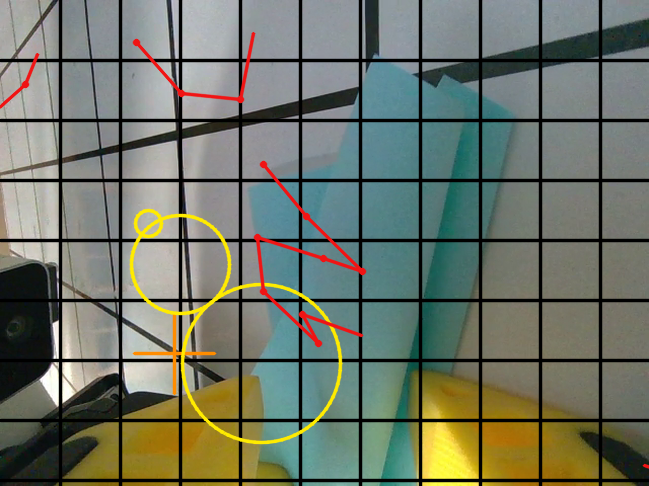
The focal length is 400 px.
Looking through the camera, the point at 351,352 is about 9.3 cm away.
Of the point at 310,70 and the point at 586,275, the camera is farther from the point at 310,70.
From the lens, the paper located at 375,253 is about 8.7 cm away.
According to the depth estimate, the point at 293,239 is 12.1 cm from the camera.
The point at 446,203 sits 8.3 cm from the camera.
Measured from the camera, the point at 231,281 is 14.8 cm away.
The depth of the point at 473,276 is 8.2 cm.
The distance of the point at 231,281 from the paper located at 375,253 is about 7.7 cm.
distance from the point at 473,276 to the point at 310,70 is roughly 6.8 cm
